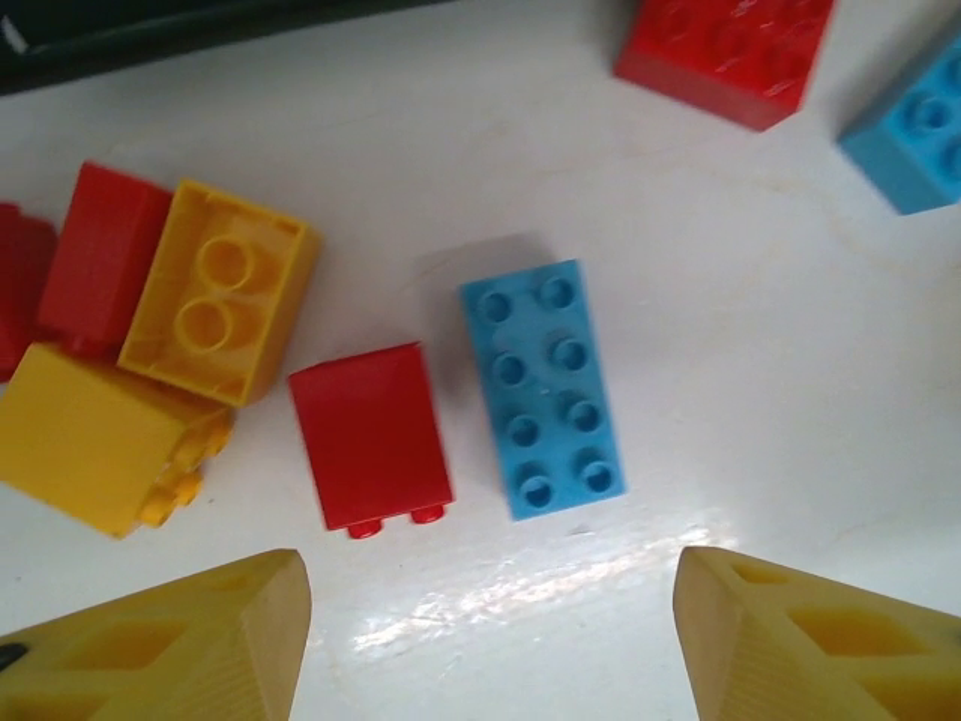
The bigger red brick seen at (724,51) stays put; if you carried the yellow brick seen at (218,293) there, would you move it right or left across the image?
right

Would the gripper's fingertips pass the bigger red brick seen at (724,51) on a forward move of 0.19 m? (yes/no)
yes

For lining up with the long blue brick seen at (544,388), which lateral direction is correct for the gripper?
right

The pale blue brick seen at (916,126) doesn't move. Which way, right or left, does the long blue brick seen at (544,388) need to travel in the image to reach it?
right

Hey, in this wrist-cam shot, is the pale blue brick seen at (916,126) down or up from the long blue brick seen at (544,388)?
up

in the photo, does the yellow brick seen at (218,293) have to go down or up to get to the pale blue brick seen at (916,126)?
up

